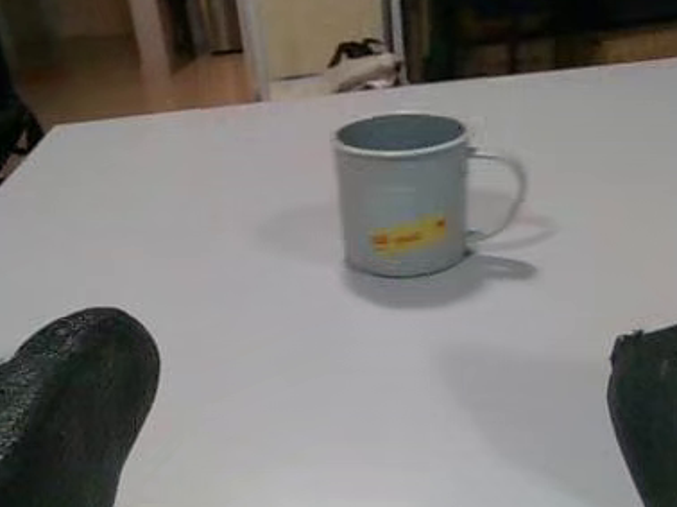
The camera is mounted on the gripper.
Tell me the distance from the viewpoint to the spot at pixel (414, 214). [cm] 39.2 centimetres
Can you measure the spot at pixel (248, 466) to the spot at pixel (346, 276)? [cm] 15.7 centimetres
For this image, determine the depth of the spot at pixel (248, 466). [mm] 297 millimetres
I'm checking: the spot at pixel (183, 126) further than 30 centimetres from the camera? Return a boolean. true
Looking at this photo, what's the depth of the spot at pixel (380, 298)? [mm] 405 millimetres
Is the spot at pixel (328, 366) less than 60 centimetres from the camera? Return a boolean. true
